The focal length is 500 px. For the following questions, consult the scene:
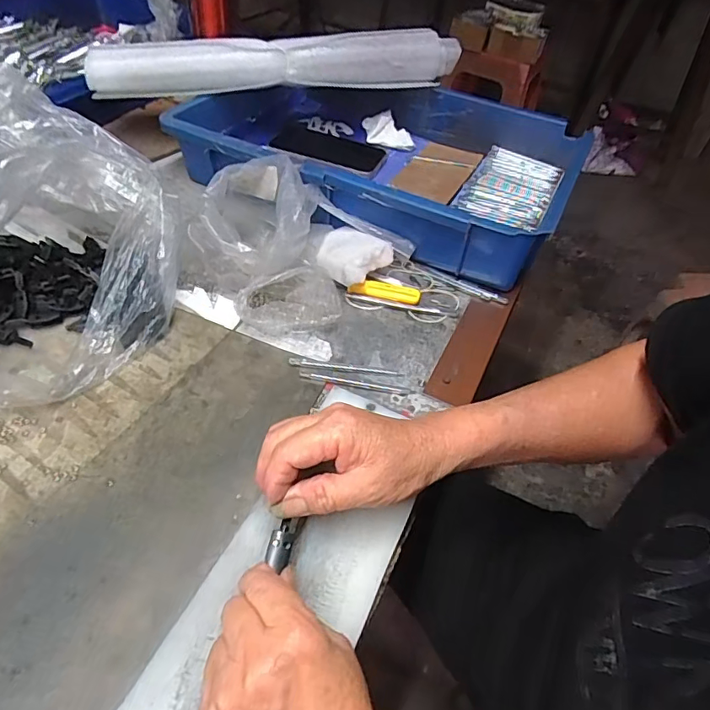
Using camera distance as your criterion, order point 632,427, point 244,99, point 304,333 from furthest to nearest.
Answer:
point 244,99
point 304,333
point 632,427

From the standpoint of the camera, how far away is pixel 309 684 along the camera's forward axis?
8.76 inches

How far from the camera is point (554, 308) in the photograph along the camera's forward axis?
1397 millimetres

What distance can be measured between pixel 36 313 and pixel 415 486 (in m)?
0.346

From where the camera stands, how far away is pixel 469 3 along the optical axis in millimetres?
1683

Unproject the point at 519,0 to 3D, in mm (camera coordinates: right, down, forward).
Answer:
(480, -1032, 1443)

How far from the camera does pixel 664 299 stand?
0.878 meters

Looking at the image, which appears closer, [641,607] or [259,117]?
[641,607]

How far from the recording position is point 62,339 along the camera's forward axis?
1.371 feet

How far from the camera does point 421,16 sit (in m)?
1.847

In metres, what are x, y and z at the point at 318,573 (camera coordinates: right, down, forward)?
(-0.022, 0.131, 0.305)

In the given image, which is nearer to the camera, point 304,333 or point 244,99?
point 304,333

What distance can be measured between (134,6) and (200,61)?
0.365 metres

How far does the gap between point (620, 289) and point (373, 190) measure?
4.028ft

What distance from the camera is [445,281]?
50.4 cm

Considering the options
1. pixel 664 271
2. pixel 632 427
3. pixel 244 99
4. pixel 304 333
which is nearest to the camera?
pixel 632 427

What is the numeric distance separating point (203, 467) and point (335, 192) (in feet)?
0.950

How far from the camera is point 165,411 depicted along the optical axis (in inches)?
15.11

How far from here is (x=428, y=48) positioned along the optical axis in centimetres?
60.2

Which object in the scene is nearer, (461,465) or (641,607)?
(641,607)

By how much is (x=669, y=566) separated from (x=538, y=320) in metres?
1.221

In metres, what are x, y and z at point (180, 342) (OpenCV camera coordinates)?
(-0.147, -0.010, 0.428)

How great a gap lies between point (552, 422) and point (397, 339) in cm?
16.1
